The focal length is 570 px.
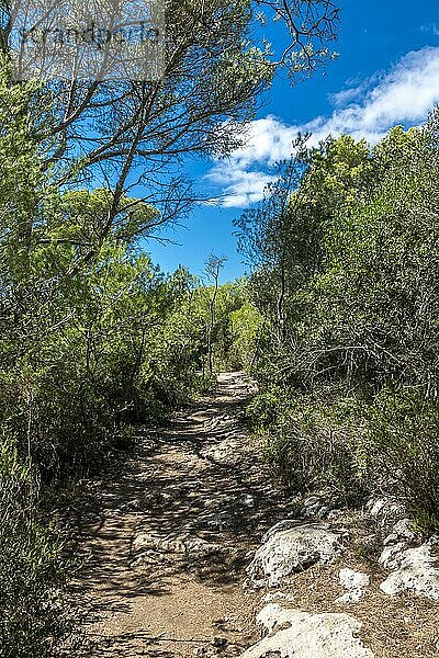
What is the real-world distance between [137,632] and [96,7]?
661 centimetres

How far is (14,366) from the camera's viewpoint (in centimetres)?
588

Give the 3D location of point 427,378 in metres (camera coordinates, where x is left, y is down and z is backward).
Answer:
(-2.21, 0.53, -6.03)

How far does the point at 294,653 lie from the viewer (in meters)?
3.23

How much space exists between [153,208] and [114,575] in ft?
19.4

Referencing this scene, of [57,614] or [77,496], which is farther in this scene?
[77,496]

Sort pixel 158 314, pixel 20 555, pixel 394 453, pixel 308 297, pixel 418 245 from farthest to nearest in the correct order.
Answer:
pixel 158 314 → pixel 308 297 → pixel 418 245 → pixel 394 453 → pixel 20 555

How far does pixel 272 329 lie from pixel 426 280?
4372 millimetres

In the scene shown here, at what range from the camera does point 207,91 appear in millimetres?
8062

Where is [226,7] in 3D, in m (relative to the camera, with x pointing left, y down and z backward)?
(-0.09, -3.89, -6.84)

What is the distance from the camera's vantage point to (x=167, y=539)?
5.68 m

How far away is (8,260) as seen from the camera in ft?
14.8

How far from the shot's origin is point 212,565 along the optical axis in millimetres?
5133

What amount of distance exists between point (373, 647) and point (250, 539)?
2.52 m

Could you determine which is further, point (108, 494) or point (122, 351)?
point (122, 351)

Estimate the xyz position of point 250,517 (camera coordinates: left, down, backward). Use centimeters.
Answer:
(-34, 202, -609)

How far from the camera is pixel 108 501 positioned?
22.6ft

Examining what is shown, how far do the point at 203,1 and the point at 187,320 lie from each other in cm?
974

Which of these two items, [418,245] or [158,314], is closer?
[418,245]

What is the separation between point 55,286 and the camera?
534 cm

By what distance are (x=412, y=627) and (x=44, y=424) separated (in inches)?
198

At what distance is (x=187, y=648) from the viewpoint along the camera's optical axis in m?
3.73

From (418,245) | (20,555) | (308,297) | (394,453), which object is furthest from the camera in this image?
(308,297)
